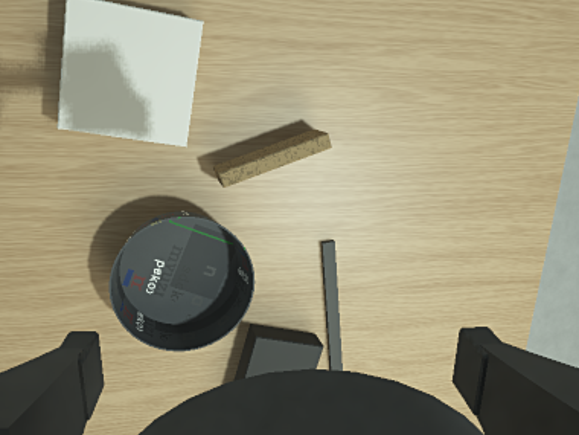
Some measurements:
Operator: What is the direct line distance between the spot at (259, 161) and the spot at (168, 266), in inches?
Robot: 3.7
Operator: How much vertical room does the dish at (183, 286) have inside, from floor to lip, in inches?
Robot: 1.1
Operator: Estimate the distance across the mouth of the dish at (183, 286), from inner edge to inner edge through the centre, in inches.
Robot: 3.5
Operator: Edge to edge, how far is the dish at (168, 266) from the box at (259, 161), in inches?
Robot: 0.8
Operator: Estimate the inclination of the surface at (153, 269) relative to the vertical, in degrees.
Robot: 90
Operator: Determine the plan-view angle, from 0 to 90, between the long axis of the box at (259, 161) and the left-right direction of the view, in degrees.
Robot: 17
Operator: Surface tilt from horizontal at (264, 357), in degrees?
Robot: 0
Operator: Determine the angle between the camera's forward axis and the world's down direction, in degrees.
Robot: 23
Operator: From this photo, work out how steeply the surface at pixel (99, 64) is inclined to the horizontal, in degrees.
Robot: 0
